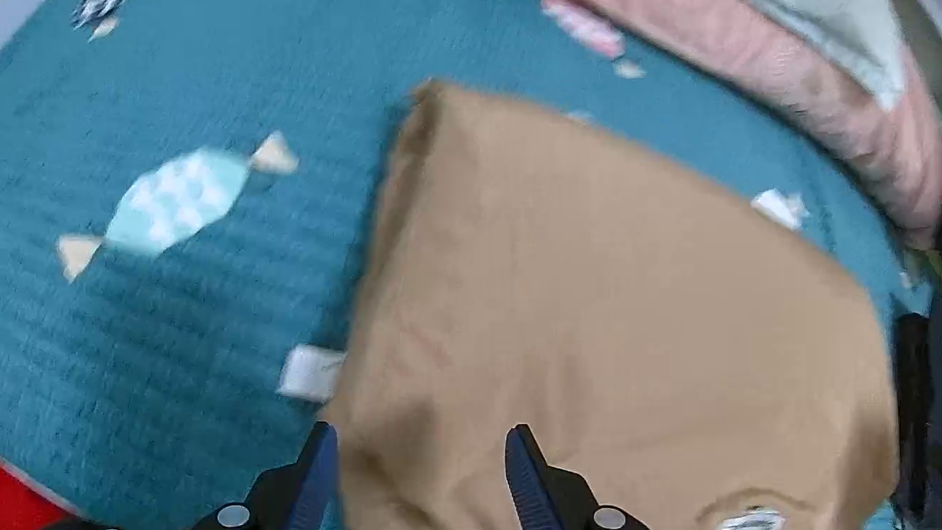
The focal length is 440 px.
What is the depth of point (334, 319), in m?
0.23
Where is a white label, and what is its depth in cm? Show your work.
Pixel: (311, 373)
Edges: (303, 400), (317, 346)
Apparent size = √((317 - 303)² + (400 - 346)²) = 56 px
Physical size ≈ 3.0 cm
Distance from the camera = focal length × physical size / apparent size = 440 × 3.0 / 56 = 23.6 cm
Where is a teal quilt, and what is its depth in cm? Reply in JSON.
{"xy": [137, 307], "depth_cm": 21.6}
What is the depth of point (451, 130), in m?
0.23
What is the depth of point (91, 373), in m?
0.20
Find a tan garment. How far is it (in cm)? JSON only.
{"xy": [598, 322], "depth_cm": 22.0}
